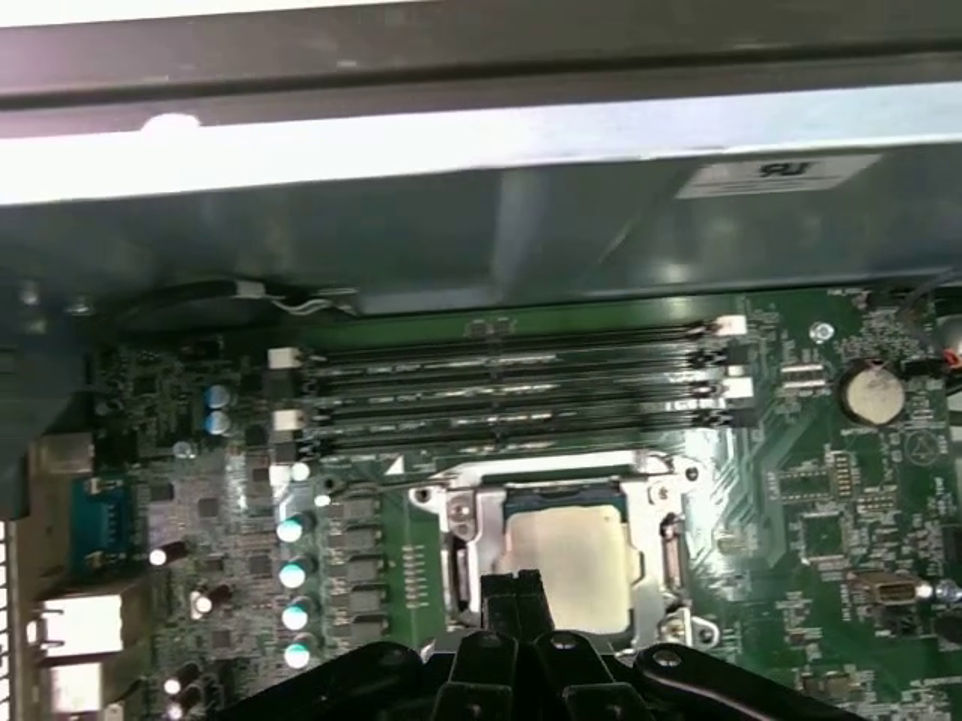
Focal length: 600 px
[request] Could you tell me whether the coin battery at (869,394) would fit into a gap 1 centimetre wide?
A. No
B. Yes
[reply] A
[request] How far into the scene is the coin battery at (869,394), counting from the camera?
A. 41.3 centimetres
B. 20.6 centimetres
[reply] B
